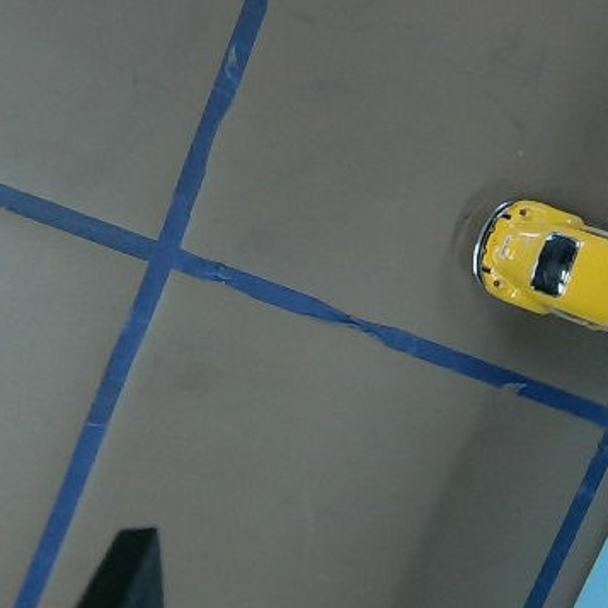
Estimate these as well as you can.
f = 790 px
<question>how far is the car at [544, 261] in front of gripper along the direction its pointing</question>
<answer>roughly 0.192 metres</answer>
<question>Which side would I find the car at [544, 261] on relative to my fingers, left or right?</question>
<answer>right</answer>
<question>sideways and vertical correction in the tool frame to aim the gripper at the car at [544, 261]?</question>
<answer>right by 0.078 metres / up by 0.035 metres</answer>
